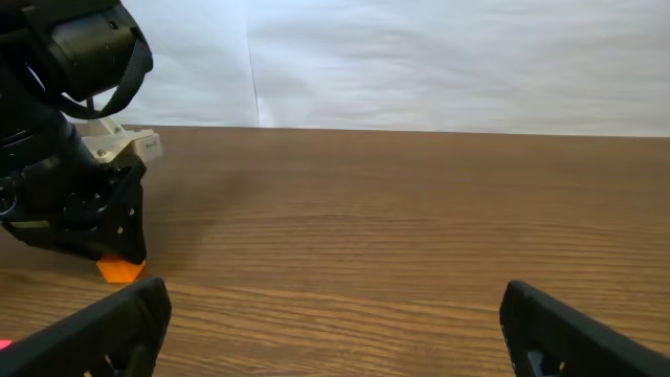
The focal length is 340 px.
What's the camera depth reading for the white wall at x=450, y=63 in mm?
About 558 millimetres from the camera.

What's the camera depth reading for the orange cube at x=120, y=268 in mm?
About 321 millimetres from the camera.

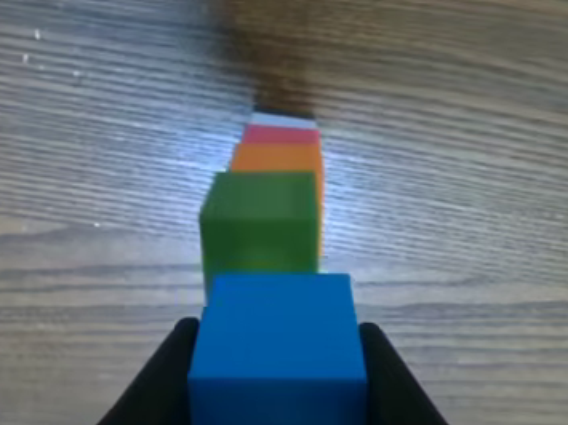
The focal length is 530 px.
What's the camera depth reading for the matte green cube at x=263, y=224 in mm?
About 114 millimetres from the camera.

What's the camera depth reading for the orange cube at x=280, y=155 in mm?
About 150 millimetres from the camera.

